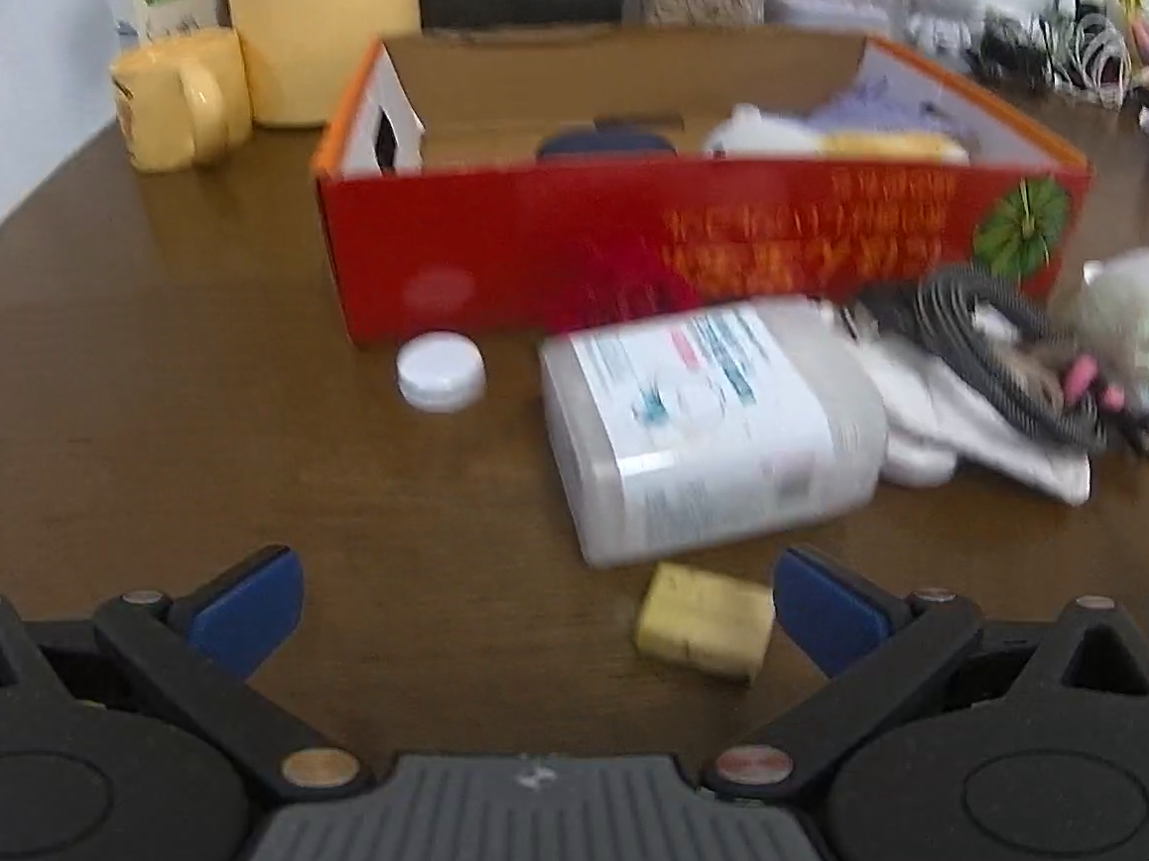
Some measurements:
- the white lid at (442,374) width across: 3.0 centimeters
- the purple pouch at (883,104) depth (from camera): 41.1 centimeters
- 3D dist the white lid at (442,374) to the purple pouch at (883,104): 34.3 centimeters
- more remote of the white lid at (442,374) and the small yellow block at (704,620): The white lid
